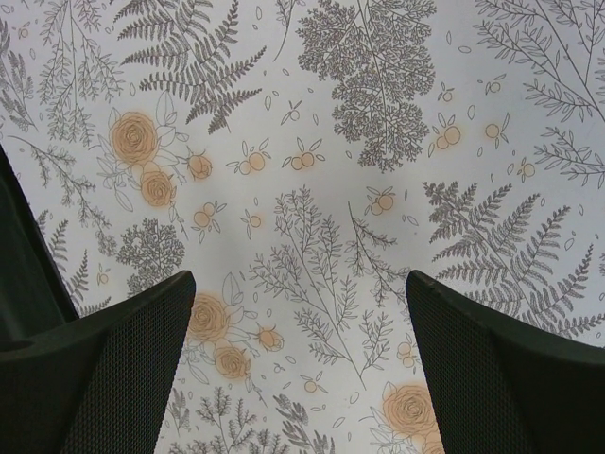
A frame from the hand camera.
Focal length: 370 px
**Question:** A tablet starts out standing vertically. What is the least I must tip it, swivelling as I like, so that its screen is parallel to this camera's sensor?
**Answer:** roughly 77°

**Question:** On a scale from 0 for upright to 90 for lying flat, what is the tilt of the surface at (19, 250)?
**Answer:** roughly 90°

